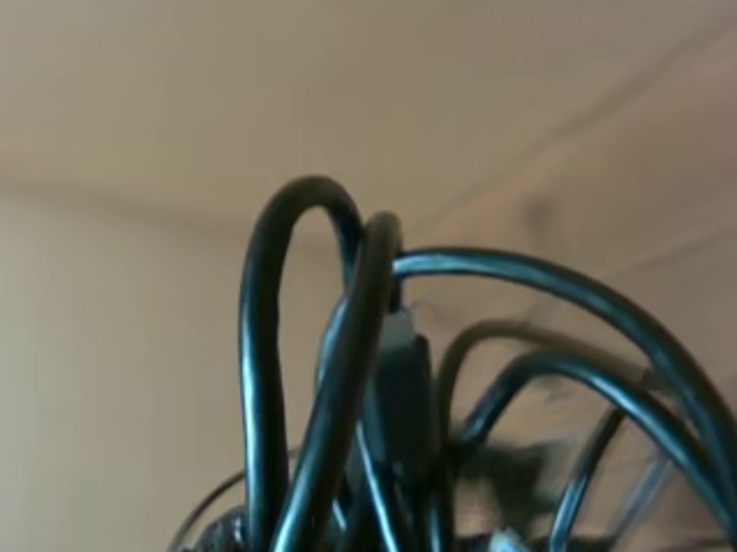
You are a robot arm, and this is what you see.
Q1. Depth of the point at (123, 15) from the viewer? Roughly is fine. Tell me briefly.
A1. Maybe 24 inches.

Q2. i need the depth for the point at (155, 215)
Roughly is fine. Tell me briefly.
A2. It's about 41 inches away.

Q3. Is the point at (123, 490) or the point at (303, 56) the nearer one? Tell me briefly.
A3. Should be the point at (303, 56).

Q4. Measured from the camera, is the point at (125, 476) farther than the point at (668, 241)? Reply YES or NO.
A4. YES

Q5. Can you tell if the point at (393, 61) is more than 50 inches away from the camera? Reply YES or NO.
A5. NO

